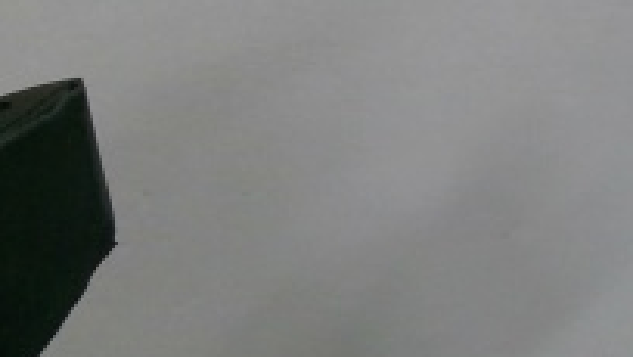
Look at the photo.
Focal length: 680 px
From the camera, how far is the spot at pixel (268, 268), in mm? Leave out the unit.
165
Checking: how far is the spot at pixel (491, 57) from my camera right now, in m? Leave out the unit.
0.189
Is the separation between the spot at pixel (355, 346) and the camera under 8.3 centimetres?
no
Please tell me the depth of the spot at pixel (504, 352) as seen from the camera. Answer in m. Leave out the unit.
0.152
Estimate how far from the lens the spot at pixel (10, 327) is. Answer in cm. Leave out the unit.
7.6
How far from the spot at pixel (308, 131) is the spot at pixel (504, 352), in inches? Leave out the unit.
3.0
